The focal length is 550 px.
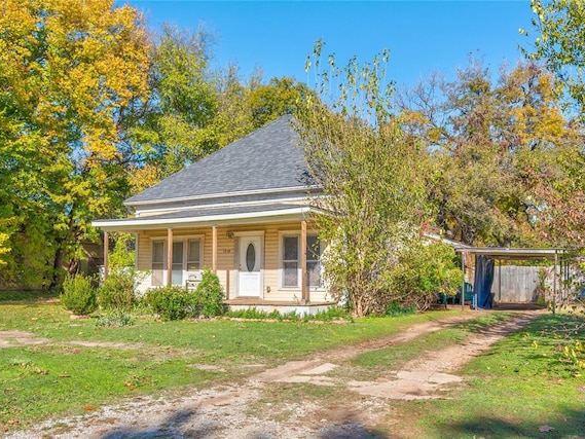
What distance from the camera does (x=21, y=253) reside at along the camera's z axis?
83.5ft

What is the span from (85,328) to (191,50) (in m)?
27.4

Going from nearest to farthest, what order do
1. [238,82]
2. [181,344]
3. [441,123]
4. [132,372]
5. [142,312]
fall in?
1. [132,372]
2. [181,344]
3. [142,312]
4. [441,123]
5. [238,82]

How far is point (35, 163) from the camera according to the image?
23747mm

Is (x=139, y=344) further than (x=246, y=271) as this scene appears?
No

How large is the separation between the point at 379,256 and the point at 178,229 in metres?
8.47

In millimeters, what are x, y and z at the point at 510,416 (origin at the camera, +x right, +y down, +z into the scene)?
(2199, 1991, 5461)

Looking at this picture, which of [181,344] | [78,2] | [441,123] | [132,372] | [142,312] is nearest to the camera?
[132,372]

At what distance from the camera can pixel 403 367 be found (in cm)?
854

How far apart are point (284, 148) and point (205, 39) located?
21.0 m

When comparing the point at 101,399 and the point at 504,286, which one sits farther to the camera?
the point at 504,286

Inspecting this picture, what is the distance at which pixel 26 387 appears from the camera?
6.70 meters

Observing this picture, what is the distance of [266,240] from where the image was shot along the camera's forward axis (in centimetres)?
1801

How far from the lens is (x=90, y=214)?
26.8 meters

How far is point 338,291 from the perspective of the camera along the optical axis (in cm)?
1597

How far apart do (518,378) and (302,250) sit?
8.42m

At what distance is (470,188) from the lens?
2677 centimetres

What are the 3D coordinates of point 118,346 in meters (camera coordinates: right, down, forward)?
(-3.25, 2.39, 10.29)

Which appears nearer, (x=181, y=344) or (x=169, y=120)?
(x=181, y=344)

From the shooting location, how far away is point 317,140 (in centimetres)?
1611

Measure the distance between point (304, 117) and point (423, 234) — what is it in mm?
4947

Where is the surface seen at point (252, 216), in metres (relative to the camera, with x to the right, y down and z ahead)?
(-1.16, -0.09, 15.89)

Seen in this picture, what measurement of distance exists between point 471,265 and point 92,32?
25053 millimetres
